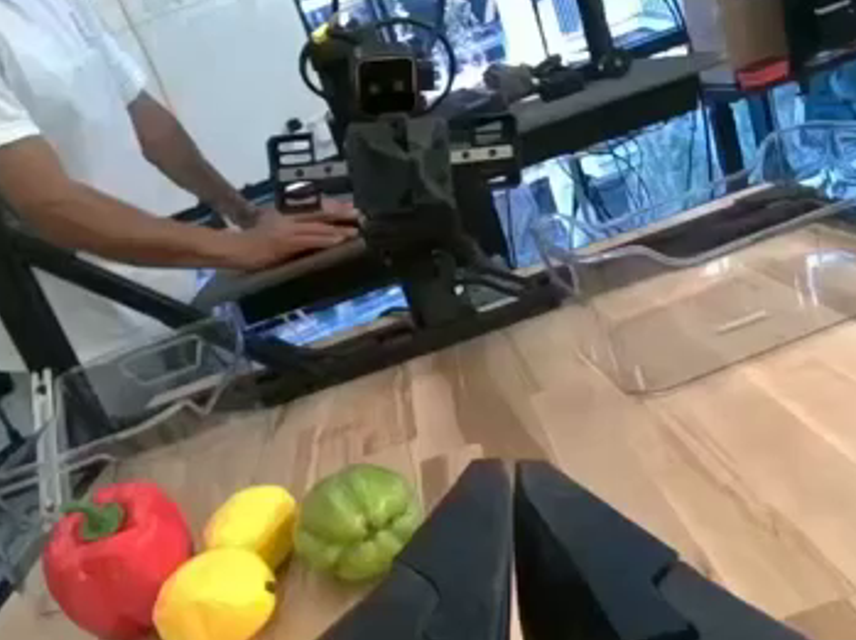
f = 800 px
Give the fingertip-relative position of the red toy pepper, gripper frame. left 189 mm, down 194 mm, forward 274 mm
